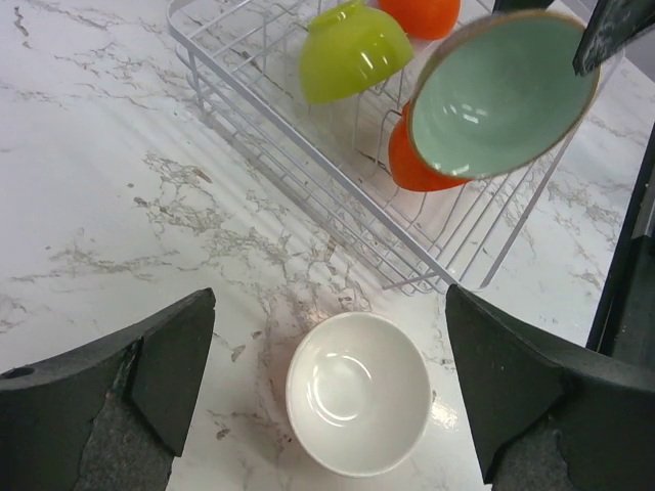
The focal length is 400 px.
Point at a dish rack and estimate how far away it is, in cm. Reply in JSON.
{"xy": [264, 112], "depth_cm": 28.5}
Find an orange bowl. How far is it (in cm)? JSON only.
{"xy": [426, 19], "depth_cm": 47.6}
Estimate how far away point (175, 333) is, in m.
0.11
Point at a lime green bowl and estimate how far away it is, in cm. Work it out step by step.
Pixel: (355, 46)
Edge pixels: (299, 73), (398, 24)
Size in pixels = √((398 - 299)² + (73 - 24)²) = 110 px
True size ≈ 9.9 cm
Depth = focal length × true size / size in pixels = 400 × 9.9 / 110 = 36.0 cm
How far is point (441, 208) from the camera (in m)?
0.45
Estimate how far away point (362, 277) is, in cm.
38.8
